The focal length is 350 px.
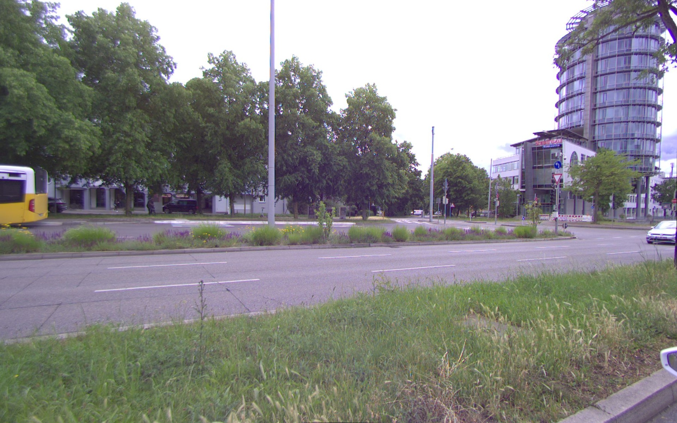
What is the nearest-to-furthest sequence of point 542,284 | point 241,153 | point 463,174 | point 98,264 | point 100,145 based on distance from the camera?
point 542,284 → point 98,264 → point 100,145 → point 241,153 → point 463,174

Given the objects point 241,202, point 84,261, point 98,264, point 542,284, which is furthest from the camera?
point 241,202

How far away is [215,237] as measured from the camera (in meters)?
13.8

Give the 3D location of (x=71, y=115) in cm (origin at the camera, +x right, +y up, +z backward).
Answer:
(-1544, 542, -1986)

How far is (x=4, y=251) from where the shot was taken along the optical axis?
10522mm

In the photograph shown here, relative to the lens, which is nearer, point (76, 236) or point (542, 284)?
point (542, 284)

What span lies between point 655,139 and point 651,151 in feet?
10.6

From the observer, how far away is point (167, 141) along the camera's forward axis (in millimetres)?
28805

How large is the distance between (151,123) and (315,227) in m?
19.4

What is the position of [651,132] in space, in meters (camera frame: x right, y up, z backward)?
(70.38, 17.83, -78.71)

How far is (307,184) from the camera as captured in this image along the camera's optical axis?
34.2 m

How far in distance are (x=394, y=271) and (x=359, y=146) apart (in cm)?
2994

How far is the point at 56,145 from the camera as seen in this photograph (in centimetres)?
1990

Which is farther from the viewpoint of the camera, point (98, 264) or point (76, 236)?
point (76, 236)

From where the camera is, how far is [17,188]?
17.3 metres

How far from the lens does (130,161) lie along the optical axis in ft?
81.6

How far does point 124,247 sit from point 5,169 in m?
10.8

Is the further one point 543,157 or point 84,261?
point 543,157

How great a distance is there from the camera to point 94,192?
162ft

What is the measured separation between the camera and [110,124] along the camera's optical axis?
82.5ft

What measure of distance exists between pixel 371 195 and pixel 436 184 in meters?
32.7

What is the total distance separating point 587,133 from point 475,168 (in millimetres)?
33463

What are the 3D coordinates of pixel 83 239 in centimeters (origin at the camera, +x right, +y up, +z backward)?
(-872, -81, -1176)
